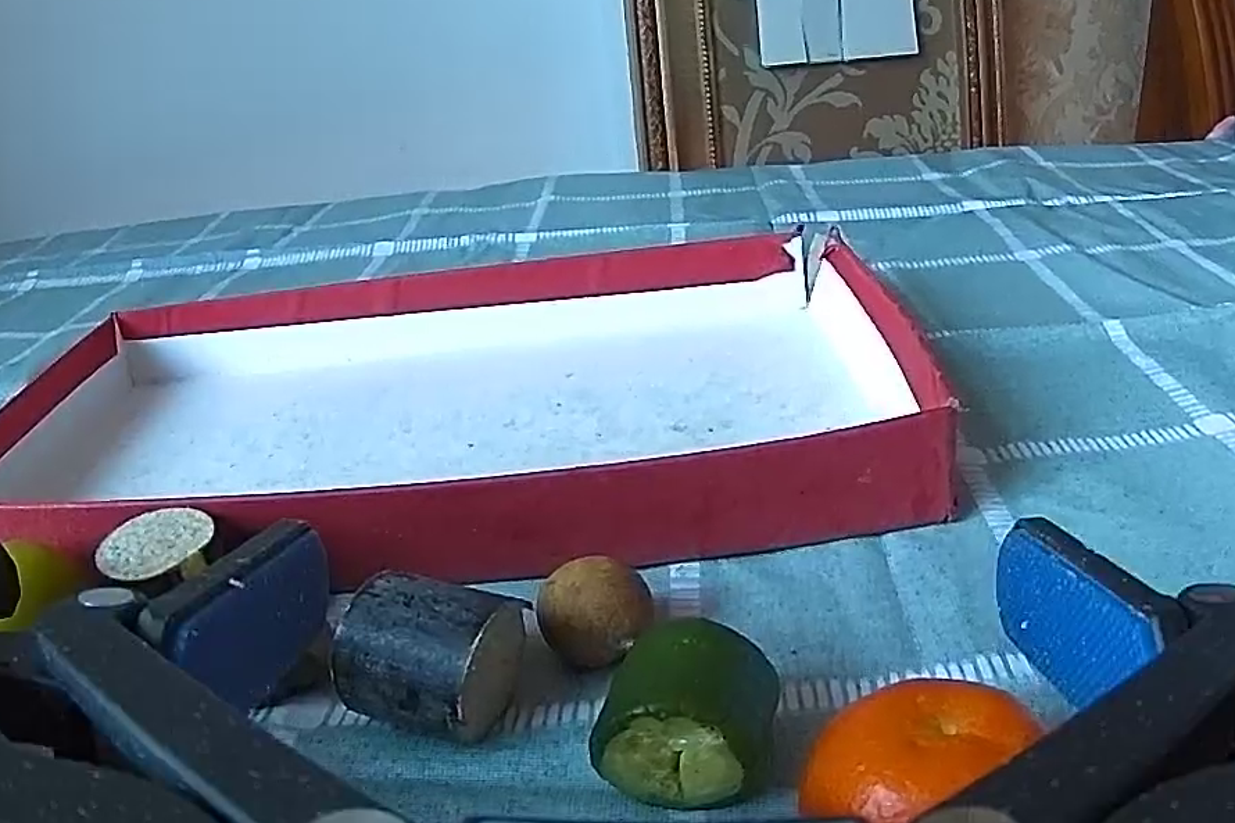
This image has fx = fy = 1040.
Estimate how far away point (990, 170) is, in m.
0.704
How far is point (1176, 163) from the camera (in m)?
0.717
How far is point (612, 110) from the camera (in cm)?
102.2
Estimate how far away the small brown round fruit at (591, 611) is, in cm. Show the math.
Real size ≈ 2.7 cm
Opposite edges: (551, 647), (636, 572)
Apparent size = sqrt((636 - 551)^2 + (647 - 572)^2) = 113 px
Distance = focal length * real size / apparent size = 1040 * 2.7 / 113 = 24.8 cm
